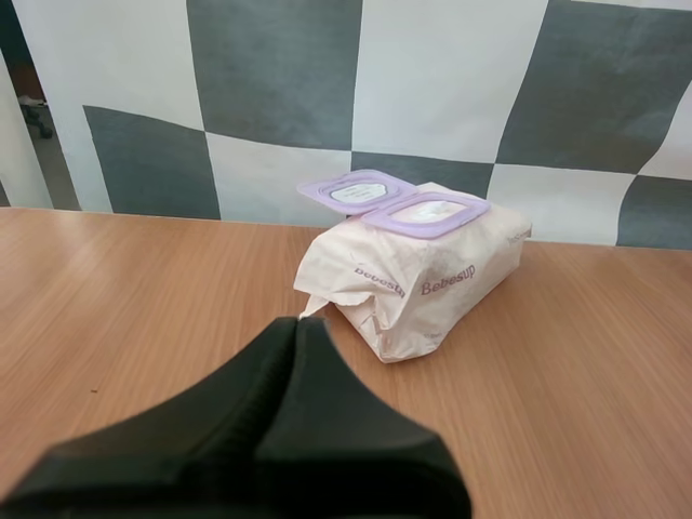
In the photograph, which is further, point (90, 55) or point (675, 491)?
point (90, 55)

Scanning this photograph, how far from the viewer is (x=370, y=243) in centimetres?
30.0

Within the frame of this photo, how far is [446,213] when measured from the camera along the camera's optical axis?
334 mm

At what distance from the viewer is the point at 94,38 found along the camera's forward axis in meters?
0.382

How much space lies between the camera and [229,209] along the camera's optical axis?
46.2 cm

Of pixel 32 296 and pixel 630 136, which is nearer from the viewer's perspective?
pixel 32 296

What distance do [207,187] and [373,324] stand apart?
0.864ft

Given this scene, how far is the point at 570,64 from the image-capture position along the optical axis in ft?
1.245

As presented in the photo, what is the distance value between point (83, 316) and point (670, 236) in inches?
23.32

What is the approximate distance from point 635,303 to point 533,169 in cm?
16.3

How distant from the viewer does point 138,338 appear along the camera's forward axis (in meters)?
0.300

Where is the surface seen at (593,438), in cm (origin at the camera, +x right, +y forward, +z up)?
(14.8, 25.7, -11.2)

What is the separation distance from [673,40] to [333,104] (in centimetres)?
30.5

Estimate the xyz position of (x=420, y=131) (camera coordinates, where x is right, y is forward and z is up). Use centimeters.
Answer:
(6.6, 42.0, 12.7)

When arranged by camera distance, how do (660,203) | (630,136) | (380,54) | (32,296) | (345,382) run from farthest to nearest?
(660,203) → (630,136) → (380,54) → (32,296) → (345,382)

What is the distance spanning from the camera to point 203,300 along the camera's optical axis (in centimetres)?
34.1

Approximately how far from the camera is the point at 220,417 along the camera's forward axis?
70mm

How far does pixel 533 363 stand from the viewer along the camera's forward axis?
31.0 cm

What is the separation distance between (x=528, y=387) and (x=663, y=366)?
11.5 centimetres

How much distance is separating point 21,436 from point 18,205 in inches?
12.41

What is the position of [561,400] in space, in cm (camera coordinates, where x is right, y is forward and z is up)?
(14.1, 28.2, -9.6)

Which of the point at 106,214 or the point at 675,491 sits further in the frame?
the point at 106,214

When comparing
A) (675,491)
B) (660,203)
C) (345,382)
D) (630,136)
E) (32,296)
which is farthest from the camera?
(660,203)
